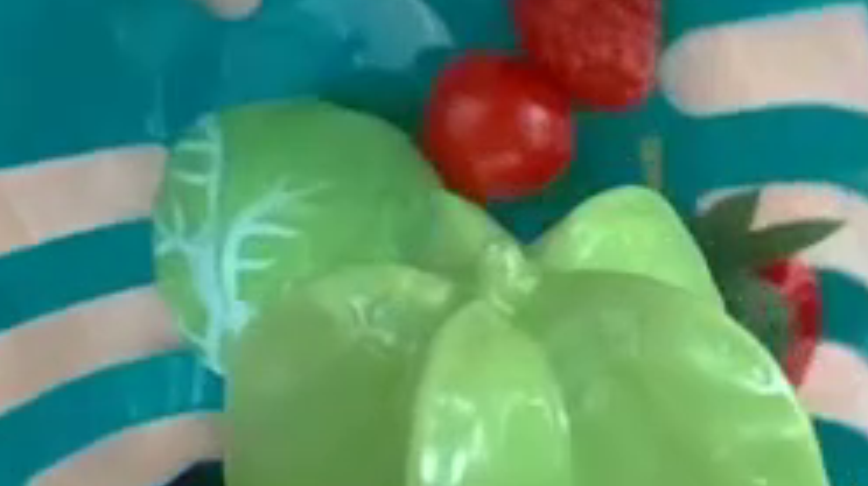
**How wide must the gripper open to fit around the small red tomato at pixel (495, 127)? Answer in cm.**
2.3 cm

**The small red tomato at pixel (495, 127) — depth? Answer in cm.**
18.0 cm

